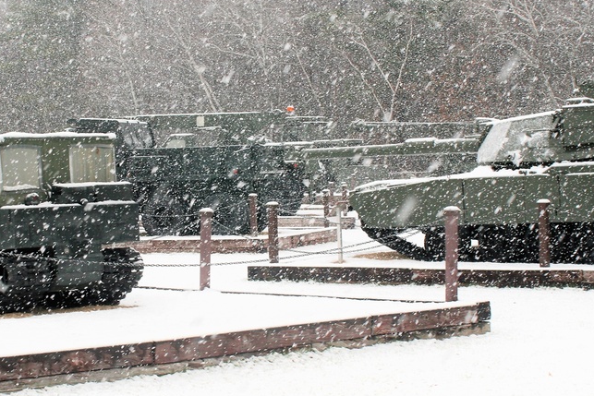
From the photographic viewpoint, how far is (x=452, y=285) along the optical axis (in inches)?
359

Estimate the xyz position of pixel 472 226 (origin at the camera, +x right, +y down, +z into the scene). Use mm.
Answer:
(2583, 422, 13746)

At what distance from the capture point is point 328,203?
22.2 meters

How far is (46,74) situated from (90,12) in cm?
325

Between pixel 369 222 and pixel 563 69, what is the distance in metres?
21.7

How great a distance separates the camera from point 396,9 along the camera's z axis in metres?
32.9

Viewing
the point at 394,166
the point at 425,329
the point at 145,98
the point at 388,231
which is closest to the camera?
the point at 425,329

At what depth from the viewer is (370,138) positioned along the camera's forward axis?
108 feet

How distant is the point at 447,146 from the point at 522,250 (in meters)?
2.85

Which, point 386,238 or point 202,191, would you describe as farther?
point 202,191

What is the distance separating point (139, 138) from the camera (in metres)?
19.6

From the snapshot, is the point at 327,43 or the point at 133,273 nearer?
the point at 133,273

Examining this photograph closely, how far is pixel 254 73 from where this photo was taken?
1477 inches

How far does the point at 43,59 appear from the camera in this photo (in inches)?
1537

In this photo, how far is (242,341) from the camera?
7.55 m

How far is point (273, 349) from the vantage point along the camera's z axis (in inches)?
304

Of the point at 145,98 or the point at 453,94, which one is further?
the point at 145,98

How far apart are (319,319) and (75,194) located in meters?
3.08

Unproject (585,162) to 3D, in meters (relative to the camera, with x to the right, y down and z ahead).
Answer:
(4.02, -0.49, 13.13)

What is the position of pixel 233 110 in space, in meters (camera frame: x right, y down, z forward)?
(-2.57, -3.54, 36.88)

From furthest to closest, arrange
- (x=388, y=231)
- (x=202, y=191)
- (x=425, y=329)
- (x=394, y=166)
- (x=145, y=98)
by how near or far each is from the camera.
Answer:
(x=145, y=98), (x=394, y=166), (x=202, y=191), (x=388, y=231), (x=425, y=329)

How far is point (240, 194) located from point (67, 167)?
9542 mm

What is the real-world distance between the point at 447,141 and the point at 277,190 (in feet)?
16.4
